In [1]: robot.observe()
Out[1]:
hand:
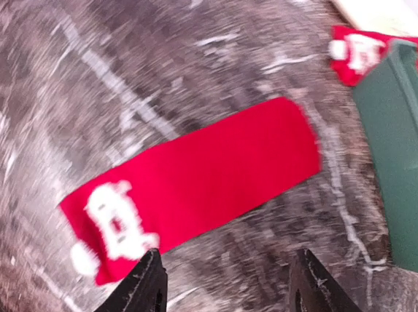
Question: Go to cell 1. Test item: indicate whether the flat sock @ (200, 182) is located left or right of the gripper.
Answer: Left for the flat sock @ (200, 182).

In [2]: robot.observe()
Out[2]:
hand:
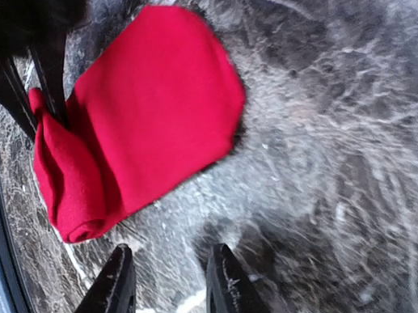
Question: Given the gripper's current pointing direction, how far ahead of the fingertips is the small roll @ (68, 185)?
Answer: It's 4.1 cm.

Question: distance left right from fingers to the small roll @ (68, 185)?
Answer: Estimate: 4.7 cm left.

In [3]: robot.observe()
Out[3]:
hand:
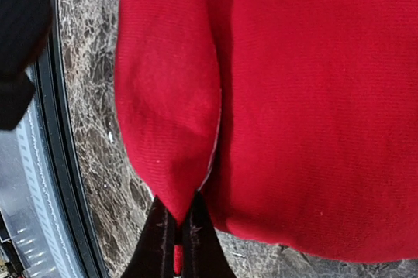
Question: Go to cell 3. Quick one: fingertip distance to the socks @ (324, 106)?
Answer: The fingertips are 5.2 cm from the socks @ (324, 106).

